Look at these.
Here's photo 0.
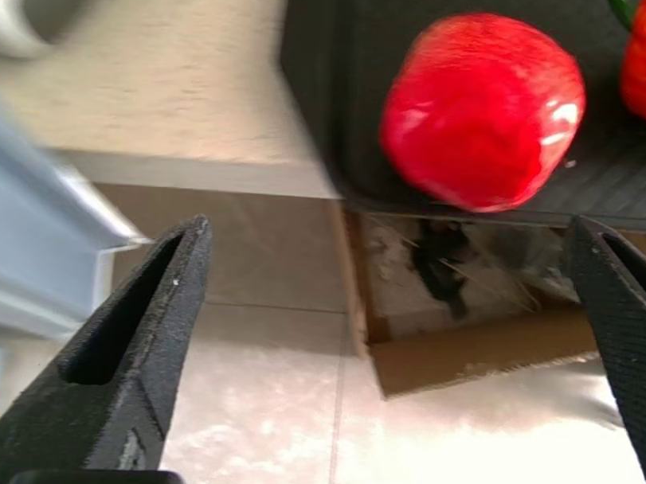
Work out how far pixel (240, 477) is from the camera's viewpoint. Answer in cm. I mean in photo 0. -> Approximately 97.8 centimetres.
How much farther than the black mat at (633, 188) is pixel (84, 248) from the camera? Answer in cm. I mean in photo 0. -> Approximately 4.3 centimetres.
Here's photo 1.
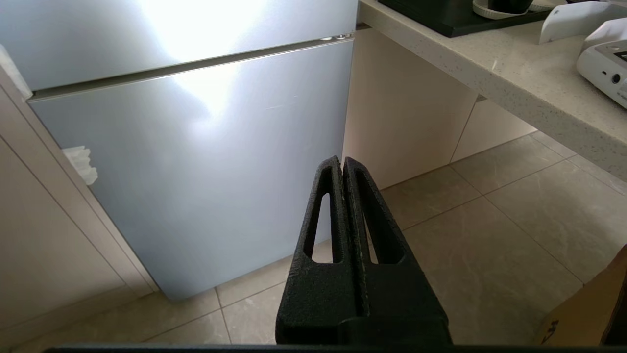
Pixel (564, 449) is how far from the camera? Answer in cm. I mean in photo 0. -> Approximately 97.8 centimetres.
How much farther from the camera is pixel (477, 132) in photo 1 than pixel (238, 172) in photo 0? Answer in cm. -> 99.5 centimetres.
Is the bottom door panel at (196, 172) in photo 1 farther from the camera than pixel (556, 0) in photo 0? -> Yes.
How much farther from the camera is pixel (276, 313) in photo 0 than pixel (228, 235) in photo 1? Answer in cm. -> 15.7 centimetres.
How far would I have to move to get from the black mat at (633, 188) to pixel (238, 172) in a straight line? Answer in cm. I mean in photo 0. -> Approximately 19.9 centimetres.
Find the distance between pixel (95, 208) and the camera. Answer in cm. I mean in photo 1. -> Approximately 76.5 centimetres.
